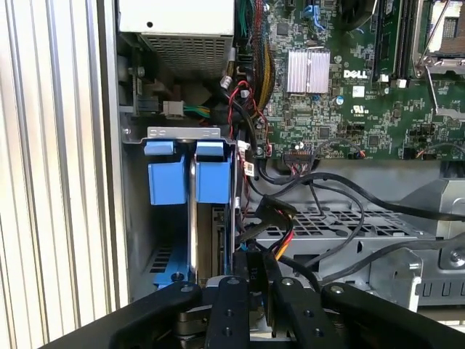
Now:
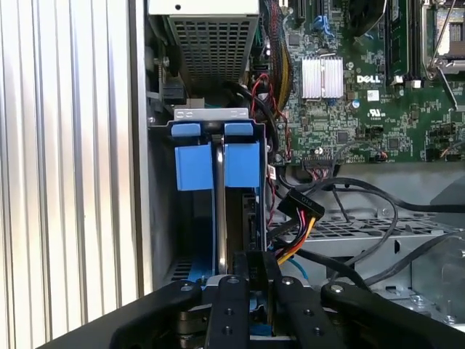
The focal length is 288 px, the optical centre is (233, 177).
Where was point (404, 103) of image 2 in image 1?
[388, 101]
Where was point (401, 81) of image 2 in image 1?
[387, 80]
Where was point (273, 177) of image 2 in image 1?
[251, 174]
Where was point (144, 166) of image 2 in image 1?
[117, 185]
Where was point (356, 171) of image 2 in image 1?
[335, 166]
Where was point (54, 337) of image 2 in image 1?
[47, 304]
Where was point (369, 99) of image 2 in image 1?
[354, 95]
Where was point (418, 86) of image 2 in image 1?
[403, 85]
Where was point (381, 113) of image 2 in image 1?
[364, 110]
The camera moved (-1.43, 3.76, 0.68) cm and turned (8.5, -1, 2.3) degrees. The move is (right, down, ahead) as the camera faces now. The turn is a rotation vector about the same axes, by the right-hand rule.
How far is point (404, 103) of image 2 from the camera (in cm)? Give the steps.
Match in image 1: (388, 101)
Lens distortion: small
Corrected for the turn = (388, 101) rotated by (-8.5, 1, -2.3) degrees = (388, 139)
Disparity in y = 139 - 103 = 36 px
Pixels from centre = 139 - 177 = -38 px
Depth = (focal length * move down - pixels from centre * move ahead) / disparity = (288 * 3.76 - (-38) * 0.68) / 36 = (1082.88 - (-25.84)) / 36 = 1108.72 / 36 = 30.8 cm
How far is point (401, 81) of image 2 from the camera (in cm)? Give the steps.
Match in image 1: (387, 80)
Lens distortion: small
Corrected for the turn = (387, 80) rotated by (-8.5, 1, -2.3) degrees = (384, 119)
Disparity in y = 119 - 81 = 38 px
Pixels from centre = 119 - 177 = -58 px
Depth = (focal length * move down - pixels from centre * move ahead) / disparity = (288 * 3.76 - (-58) * 0.68) / 38 = (1082.88 - (-39.44)) / 38 = 1122.32 / 38 = 29.5 cm
